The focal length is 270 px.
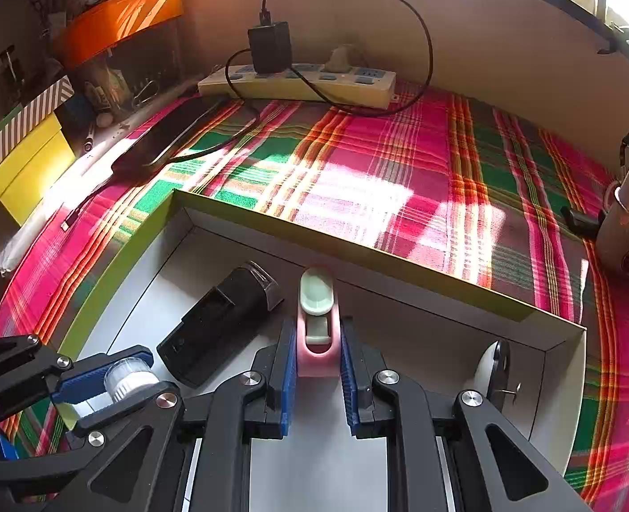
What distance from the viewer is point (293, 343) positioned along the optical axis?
0.101 m

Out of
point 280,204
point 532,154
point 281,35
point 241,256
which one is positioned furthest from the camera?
point 281,35

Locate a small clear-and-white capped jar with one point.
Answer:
(128, 379)

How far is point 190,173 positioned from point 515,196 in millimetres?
280

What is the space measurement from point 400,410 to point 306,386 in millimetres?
63

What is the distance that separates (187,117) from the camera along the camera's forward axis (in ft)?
0.852

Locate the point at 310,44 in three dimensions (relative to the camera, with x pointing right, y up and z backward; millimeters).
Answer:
(-6, 319, -325)

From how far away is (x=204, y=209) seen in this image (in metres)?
0.150

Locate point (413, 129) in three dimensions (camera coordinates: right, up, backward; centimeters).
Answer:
(9.7, 12.3, -23.5)

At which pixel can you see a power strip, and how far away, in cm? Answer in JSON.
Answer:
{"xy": [299, 84], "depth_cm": 26.6}

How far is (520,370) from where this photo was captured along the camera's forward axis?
106mm

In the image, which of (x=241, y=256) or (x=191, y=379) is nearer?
(x=191, y=379)

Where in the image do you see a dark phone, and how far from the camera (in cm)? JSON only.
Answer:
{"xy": [170, 140], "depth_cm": 22.9}

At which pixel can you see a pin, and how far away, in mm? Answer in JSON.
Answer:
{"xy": [493, 372], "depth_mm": 82}

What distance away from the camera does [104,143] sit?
0.294 metres

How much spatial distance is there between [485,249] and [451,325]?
0.063 metres

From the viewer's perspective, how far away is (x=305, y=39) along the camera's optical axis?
12.53 inches

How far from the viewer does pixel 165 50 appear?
0.330 m

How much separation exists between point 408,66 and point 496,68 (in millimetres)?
128

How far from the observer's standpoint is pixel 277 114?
26.4cm

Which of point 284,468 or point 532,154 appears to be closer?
point 284,468
